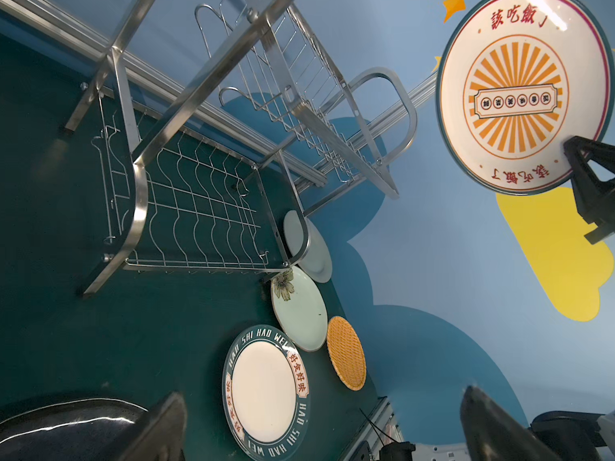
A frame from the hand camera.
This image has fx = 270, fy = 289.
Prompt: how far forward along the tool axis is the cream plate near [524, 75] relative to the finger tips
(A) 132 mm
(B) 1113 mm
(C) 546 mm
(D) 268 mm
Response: (D)

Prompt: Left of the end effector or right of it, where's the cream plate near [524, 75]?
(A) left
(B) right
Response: (B)

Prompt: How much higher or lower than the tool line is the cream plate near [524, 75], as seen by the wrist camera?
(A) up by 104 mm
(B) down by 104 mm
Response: (A)

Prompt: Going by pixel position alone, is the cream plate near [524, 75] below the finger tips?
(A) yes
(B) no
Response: (B)

